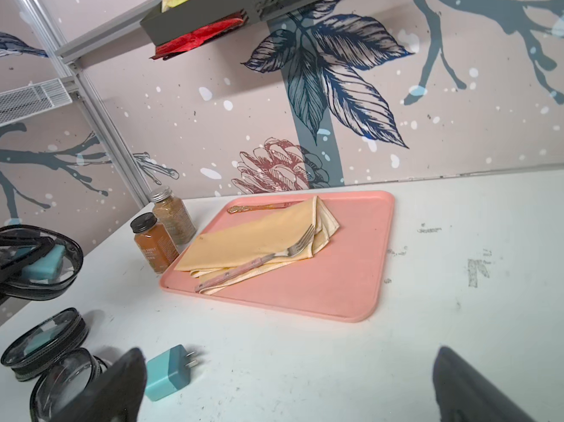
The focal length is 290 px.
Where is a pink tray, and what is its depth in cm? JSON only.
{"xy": [330, 285], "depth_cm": 40.1}
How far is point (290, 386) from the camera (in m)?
0.308
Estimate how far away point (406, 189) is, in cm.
54.1
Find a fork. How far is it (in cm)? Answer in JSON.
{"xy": [298, 246], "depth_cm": 47.5}
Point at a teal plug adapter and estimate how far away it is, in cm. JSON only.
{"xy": [168, 367], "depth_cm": 33.9}
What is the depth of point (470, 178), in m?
0.512
